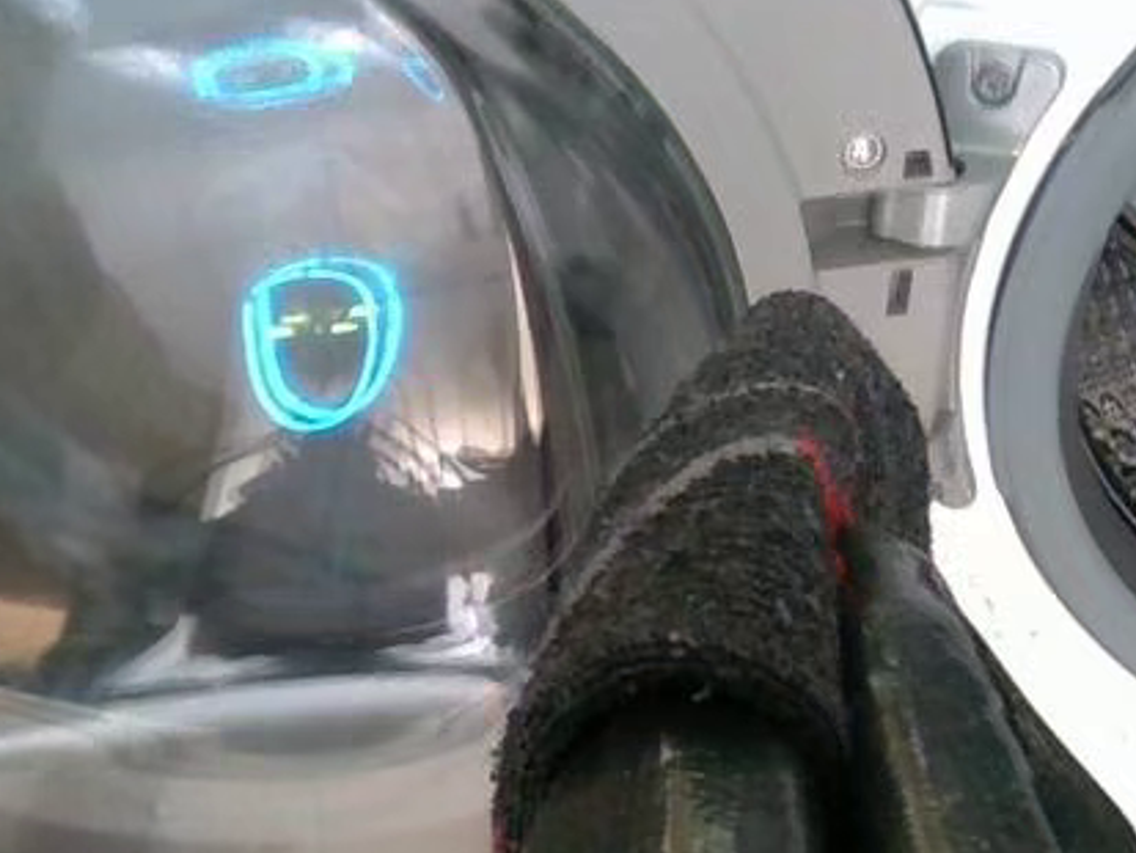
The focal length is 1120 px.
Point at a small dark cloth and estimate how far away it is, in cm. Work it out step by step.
Location: (705, 576)
Opposite edges: (566, 580), (840, 688)
Apparent size = √((840 - 566)² + (688 - 580)²) = 295 px
True size ≈ 1.7 cm
Depth = focal length · true size / apparent size = 1120 · 1.7 / 295 = 6.5 cm
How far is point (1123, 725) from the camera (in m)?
0.438
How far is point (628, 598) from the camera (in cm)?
6.1
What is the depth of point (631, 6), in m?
0.268
